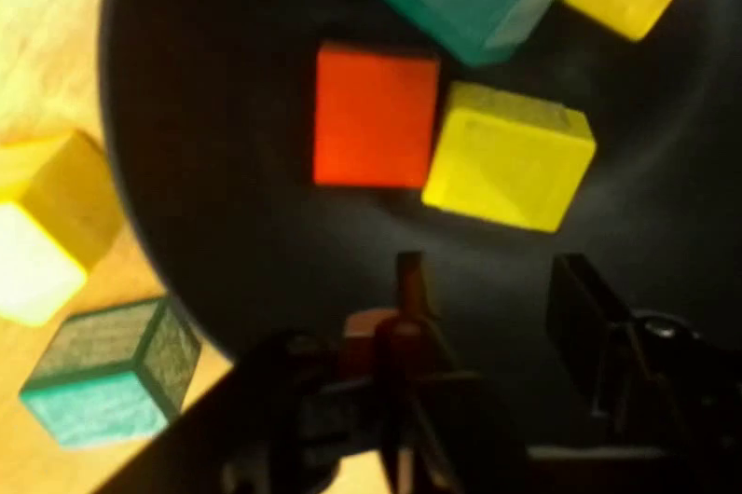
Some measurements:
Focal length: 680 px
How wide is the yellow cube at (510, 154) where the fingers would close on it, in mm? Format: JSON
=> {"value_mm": 35}
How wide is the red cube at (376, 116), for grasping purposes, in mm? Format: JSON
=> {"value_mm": 28}
